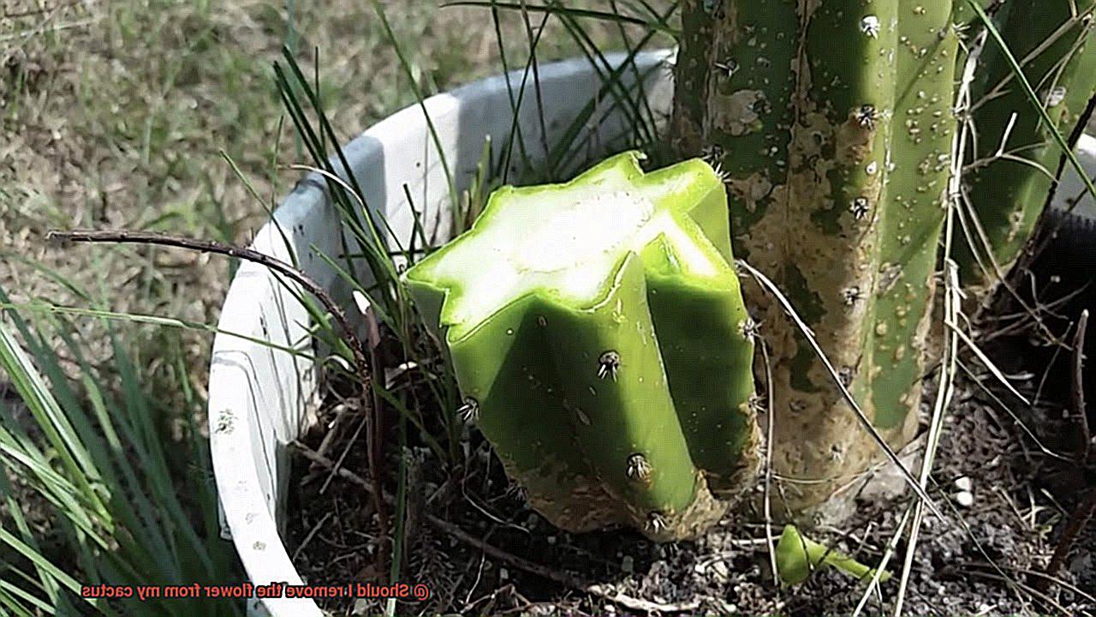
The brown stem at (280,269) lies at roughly 544mm from the camera.
